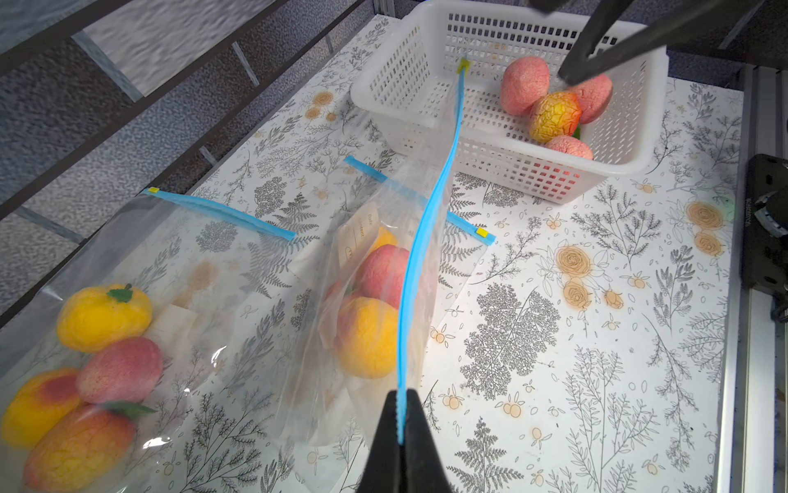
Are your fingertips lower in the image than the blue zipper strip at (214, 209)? Yep.
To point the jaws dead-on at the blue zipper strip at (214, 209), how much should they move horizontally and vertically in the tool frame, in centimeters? It's 26.6 centimeters to the left and 5.1 centimeters down.
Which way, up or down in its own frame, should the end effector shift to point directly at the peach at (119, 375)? In the gripper's own frame, the vertical direction toward the peach at (119, 375) is down.
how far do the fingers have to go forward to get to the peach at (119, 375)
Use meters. 0.127 meters more.
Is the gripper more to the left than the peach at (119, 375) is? Nope.
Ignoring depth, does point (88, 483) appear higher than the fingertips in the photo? Nope.
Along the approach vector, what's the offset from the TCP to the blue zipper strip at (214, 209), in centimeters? About 31.8 centimeters along the axis.
